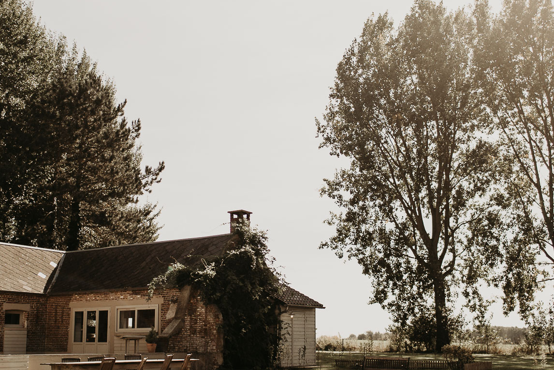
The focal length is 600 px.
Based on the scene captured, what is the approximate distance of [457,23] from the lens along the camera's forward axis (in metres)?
28.0

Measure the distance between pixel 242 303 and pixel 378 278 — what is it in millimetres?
9543

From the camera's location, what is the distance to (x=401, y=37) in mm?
28275

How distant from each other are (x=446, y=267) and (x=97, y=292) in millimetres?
15540

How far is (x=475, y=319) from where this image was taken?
27.3 meters

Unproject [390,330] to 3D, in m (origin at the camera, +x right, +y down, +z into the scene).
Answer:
(5.20, 6.63, 27.78)

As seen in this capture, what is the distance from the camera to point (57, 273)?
82.0ft

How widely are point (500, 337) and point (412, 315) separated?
6029 mm

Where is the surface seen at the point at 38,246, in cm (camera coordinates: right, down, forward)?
(-1297, 333, 3242)

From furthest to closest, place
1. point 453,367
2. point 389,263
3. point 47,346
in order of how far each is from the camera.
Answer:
1. point 389,263
2. point 47,346
3. point 453,367

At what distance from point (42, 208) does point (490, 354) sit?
78.7 feet

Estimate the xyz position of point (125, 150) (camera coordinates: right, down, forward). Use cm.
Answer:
(-880, -199, 3461)

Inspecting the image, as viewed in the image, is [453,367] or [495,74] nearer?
[453,367]

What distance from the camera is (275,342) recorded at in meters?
21.7

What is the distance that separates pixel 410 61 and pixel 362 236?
27.8 ft

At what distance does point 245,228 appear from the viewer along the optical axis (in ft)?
71.3

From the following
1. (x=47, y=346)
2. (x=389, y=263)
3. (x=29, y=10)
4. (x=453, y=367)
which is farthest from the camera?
(x=29, y=10)

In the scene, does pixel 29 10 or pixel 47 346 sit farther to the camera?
pixel 29 10

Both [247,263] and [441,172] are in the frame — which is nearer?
[247,263]

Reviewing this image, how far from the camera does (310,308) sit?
80.0 ft

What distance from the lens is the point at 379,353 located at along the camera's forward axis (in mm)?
27491

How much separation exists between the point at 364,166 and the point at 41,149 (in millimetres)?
16519

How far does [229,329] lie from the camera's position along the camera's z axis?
19876 millimetres
